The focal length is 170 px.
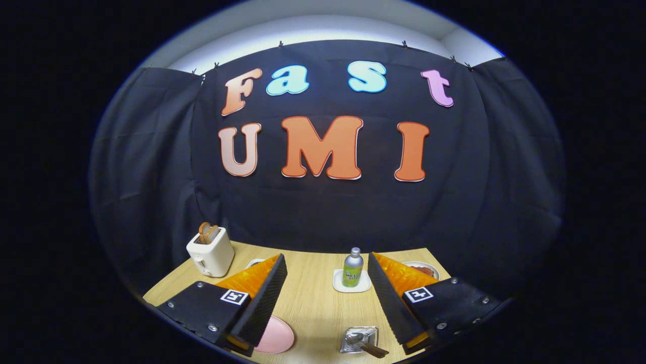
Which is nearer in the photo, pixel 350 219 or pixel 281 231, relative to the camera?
pixel 350 219

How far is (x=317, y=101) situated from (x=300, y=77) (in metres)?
0.189

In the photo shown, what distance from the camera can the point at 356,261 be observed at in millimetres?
442

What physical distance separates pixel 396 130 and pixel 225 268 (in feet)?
3.160

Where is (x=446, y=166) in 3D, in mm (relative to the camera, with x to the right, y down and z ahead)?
(570, -124, 633)

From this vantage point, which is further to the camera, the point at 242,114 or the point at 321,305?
the point at 242,114

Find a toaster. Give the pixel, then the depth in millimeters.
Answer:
(211, 252), 417 millimeters

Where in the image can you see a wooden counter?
[312,298]

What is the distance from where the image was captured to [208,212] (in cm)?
86.0

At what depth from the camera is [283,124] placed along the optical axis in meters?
0.673

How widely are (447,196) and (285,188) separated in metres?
0.806

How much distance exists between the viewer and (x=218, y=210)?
870 mm

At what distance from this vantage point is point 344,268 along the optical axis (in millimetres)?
461

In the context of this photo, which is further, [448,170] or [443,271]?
[448,170]

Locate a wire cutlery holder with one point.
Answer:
(359, 339)

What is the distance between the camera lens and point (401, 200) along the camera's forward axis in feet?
2.329

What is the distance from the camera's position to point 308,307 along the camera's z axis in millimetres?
377

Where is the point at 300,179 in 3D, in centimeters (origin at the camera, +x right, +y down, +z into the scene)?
(-12.1, -4.6, 73.6)

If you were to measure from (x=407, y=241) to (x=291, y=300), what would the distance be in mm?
653

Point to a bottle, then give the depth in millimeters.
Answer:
(353, 267), 437 millimeters

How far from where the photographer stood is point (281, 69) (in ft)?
1.975
